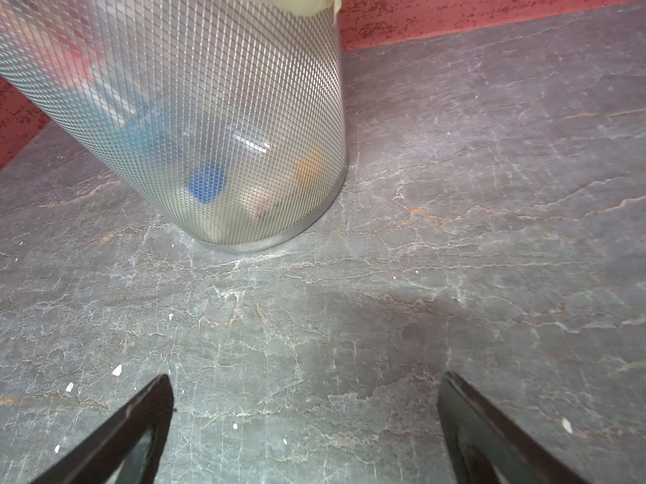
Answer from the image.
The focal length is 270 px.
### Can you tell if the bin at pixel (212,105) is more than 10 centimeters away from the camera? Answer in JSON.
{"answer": true}

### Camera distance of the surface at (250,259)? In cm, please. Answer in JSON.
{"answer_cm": 26.5}

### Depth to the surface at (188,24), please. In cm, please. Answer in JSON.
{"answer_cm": 11.9}

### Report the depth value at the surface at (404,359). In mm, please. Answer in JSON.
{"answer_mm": 198}

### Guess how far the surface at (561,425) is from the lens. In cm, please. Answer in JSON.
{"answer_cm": 16.8}

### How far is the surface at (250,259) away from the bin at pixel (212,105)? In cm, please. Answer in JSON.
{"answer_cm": 14.5}

